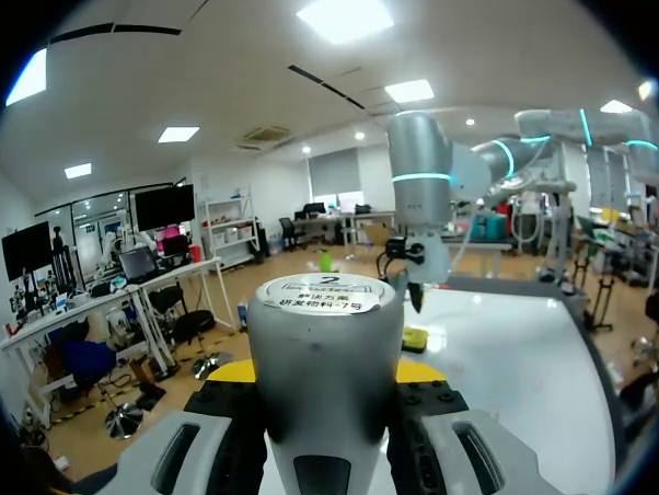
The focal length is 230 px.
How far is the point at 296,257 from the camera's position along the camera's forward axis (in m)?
4.924

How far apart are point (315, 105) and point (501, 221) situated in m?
2.938

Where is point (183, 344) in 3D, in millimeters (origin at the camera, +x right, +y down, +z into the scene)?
(-1429, 919, 1787)

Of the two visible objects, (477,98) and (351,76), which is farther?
(477,98)

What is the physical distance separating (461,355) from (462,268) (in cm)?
299.8

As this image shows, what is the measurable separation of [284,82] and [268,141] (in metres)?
2.286

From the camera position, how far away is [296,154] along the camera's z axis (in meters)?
5.498

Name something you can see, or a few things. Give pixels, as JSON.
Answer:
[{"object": "grey probe", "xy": [322, 363]}]

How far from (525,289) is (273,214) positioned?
548.2 cm

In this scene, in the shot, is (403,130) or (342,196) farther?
(342,196)

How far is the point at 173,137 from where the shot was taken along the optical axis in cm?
279.4

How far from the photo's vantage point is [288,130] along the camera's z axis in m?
3.960

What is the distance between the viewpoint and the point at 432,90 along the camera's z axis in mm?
2481

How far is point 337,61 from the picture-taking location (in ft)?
6.167

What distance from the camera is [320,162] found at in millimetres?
5838

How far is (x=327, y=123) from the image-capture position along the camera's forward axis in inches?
151.21

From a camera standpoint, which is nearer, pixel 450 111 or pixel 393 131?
pixel 393 131

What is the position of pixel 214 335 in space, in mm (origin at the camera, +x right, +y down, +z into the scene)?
(-1142, 853, 1965)
